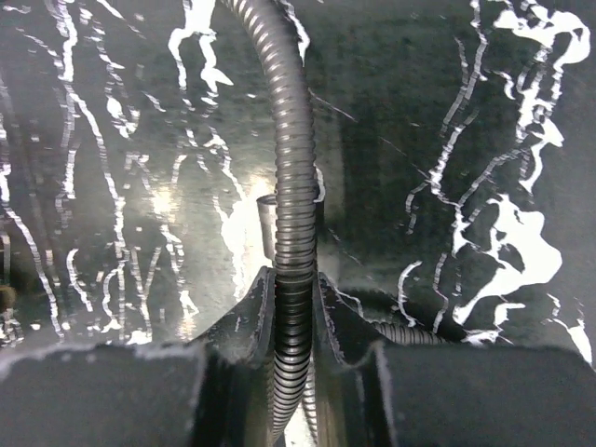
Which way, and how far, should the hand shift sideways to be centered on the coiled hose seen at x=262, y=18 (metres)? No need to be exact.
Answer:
left by 0.01 metres
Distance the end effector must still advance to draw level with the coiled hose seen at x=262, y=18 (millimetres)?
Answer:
47 millimetres
